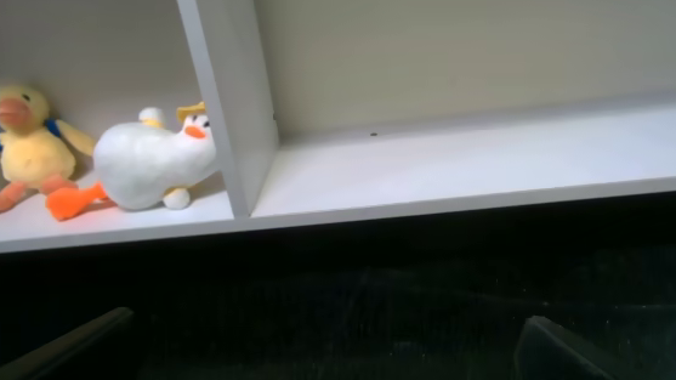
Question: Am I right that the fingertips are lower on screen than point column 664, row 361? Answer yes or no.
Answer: No.

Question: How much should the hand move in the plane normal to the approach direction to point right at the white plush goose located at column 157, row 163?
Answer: Go 0.146 m to the left and 0.056 m down.

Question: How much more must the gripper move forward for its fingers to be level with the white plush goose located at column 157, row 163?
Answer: 0.225 m ahead.

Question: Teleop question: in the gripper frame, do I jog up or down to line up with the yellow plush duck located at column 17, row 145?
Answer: For pointing at the yellow plush duck located at column 17, row 145, the required vertical shift in the gripper's own frame is down.

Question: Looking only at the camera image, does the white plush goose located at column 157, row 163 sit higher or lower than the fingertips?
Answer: The white plush goose located at column 157, row 163 is higher in the camera image.

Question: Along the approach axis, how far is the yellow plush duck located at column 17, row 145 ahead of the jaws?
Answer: 0.292 m along the approach axis.

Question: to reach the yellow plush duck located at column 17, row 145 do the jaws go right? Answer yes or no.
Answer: no

